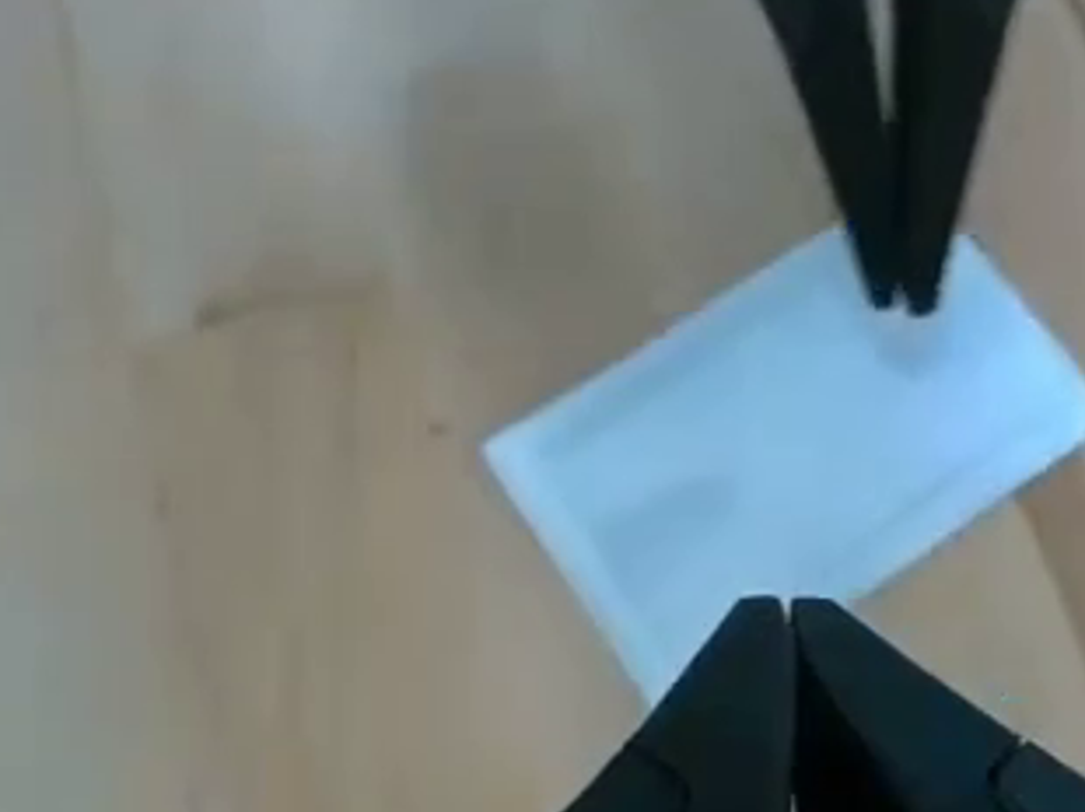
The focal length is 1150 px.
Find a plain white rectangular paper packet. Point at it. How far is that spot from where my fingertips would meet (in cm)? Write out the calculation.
Where the fingertips would meet: pixel (813, 665), depth ≈ 10.9 cm
Plain white rectangular paper packet: pixel (782, 453), depth ≈ 18.7 cm
Forward = object depth − fingertip depth = 18.7 − 10.9 = 7.8 cm
Right of the fingertips ≈ 0.3 cm
Down from the fingertips ≈ -2.1 cm
Total distance = √(forward² + right² + down²) = √(7.8² + 0.3² + (-2.1)²) = 8.1 cm
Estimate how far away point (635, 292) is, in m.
0.193
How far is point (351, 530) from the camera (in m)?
0.184
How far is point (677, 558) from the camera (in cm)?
18.3
